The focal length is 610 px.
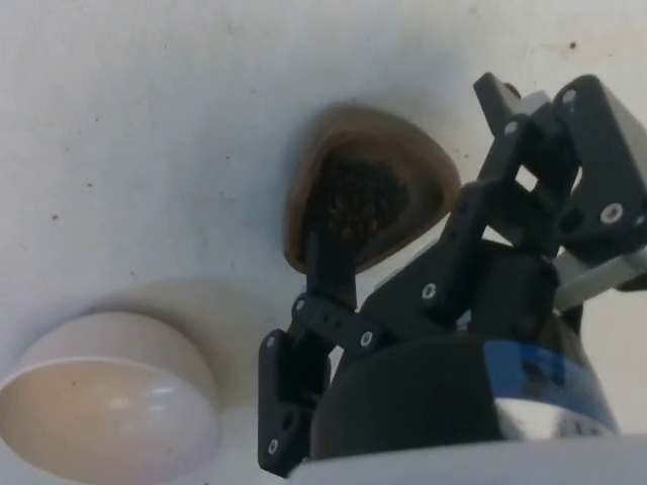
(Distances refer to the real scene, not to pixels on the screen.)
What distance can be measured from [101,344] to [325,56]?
171 mm

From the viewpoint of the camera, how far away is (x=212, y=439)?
34.4 cm

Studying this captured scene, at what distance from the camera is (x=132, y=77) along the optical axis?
262 mm

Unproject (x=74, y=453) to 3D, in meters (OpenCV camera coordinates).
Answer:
(-0.147, 0.117, 0.364)

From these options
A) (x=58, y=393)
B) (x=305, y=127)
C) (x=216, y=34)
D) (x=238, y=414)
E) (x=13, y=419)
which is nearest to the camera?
(x=216, y=34)

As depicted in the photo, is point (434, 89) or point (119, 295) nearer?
point (434, 89)

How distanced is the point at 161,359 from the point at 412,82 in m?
0.18

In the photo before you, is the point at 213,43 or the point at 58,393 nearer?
the point at 213,43

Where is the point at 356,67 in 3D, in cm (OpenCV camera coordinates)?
(1.3, -7.9, 26.3)

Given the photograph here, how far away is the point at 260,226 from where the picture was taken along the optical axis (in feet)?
1.03

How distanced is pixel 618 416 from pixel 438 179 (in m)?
0.27

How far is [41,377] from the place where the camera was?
0.35 m

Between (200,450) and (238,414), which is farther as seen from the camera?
(238,414)

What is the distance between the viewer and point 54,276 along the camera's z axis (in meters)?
0.33

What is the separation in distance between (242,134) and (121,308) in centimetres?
13.2

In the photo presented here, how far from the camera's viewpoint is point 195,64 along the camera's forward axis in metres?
0.26

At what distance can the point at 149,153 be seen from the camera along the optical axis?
11.24 inches

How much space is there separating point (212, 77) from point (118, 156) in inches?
2.38

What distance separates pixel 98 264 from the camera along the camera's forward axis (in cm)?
32.7

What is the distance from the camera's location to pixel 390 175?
29.2 centimetres

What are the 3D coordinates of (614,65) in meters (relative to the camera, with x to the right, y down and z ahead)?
(0.124, -0.081, 0.267)

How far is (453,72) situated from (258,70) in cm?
8.4

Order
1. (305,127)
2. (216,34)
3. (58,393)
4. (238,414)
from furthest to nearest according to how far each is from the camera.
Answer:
(238,414) > (58,393) > (305,127) > (216,34)
